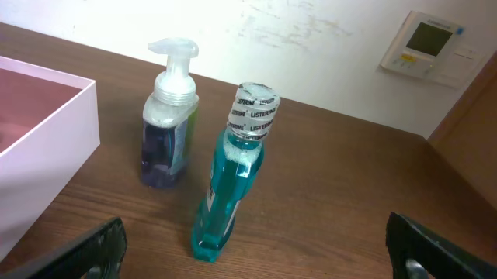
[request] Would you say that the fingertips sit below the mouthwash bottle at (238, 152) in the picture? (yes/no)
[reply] yes
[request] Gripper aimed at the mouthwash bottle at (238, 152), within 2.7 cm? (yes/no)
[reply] yes
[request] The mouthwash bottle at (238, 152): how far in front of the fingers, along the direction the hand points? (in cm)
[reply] 8.7
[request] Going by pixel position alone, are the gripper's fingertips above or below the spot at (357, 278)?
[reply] above
